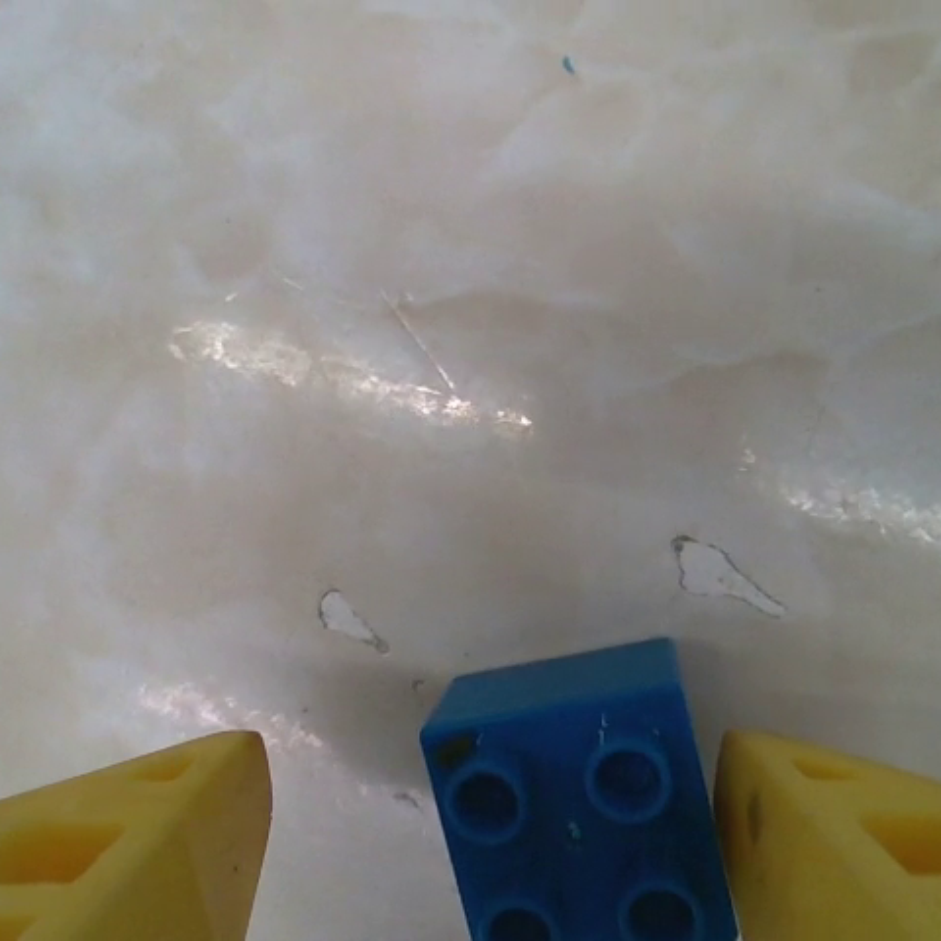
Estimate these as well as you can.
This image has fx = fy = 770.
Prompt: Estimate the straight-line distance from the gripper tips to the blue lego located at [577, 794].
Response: About 1.1cm

